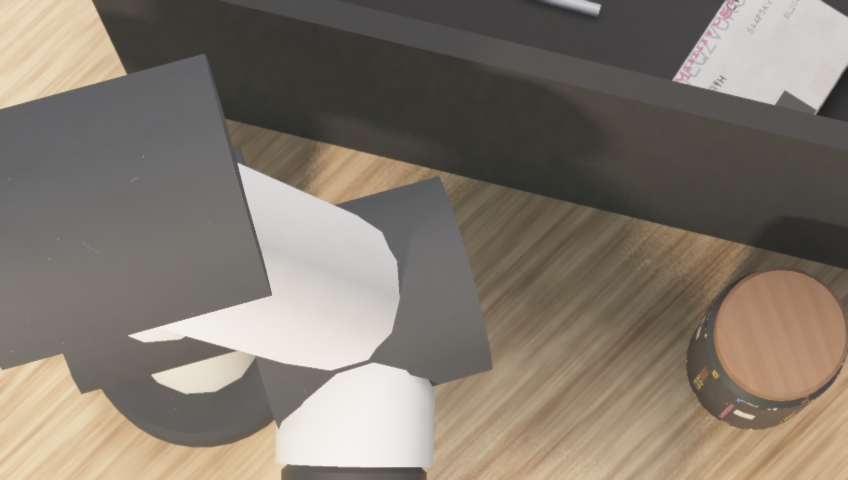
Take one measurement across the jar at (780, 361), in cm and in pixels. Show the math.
True span ≈ 6.8 cm
Edges: (718, 299), (816, 397)
Span in pixels = √((816 − 718)² + (397 − 299)²) = 139 px
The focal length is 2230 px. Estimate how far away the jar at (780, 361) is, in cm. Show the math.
Distance from the camera = focal length × true span / span in pixels = 2230 × 6.8 / 139 = 109.1 cm
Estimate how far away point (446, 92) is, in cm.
104.2
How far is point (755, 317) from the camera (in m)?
1.067
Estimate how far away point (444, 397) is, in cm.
117.3
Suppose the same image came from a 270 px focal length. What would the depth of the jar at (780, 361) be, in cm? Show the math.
Distance from the camera = focal length × true span / span in pixels = 270 × 6.8 / 139 = 13.2 cm
